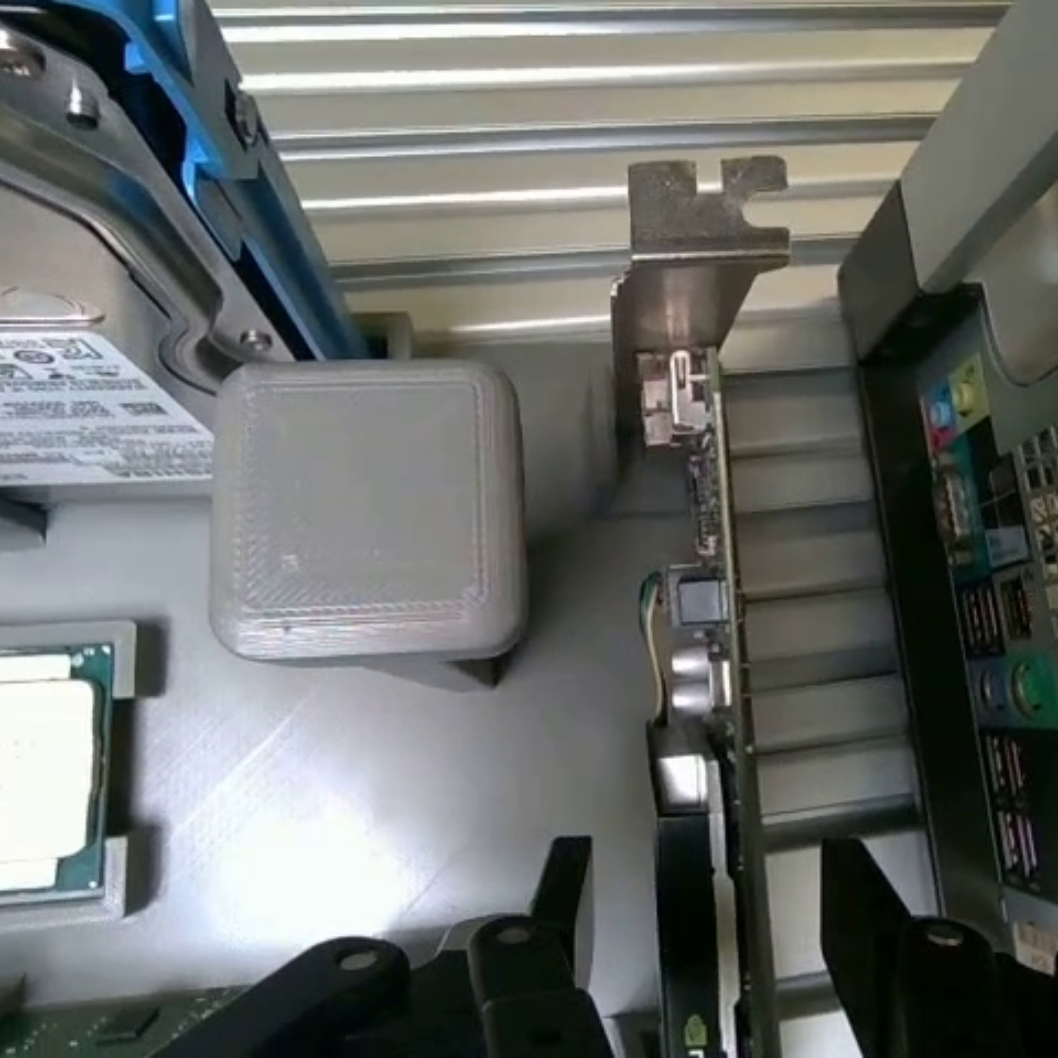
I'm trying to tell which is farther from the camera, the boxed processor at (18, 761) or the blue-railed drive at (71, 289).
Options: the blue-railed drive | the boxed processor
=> the boxed processor
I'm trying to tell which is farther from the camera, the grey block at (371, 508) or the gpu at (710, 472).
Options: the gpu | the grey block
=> the gpu
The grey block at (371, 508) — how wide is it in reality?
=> 1.1 in
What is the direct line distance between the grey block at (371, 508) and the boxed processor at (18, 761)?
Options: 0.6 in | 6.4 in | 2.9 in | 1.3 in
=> 6.4 in
